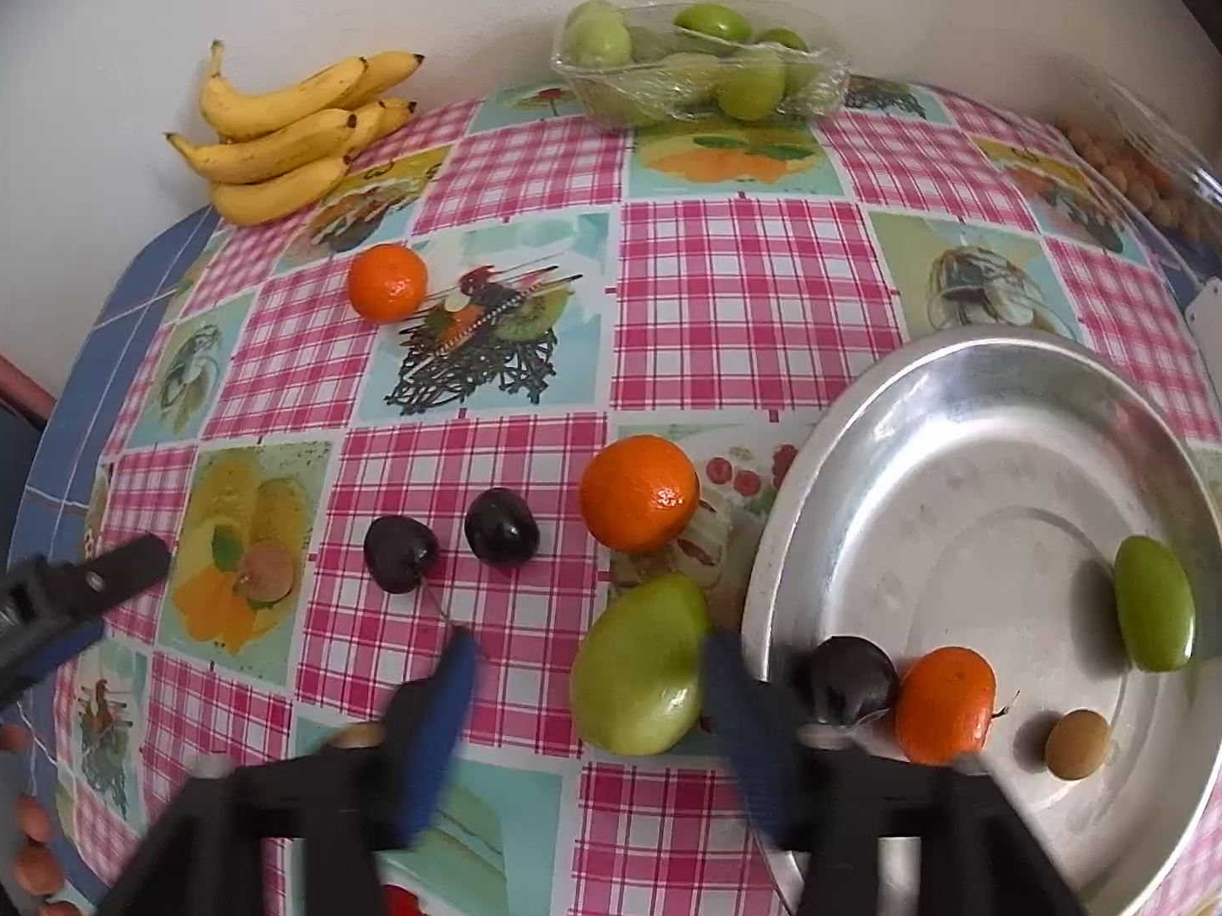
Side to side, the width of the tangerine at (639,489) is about 3.6cm.
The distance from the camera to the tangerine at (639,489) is 14.7cm.
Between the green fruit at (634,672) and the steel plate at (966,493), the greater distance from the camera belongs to the steel plate.
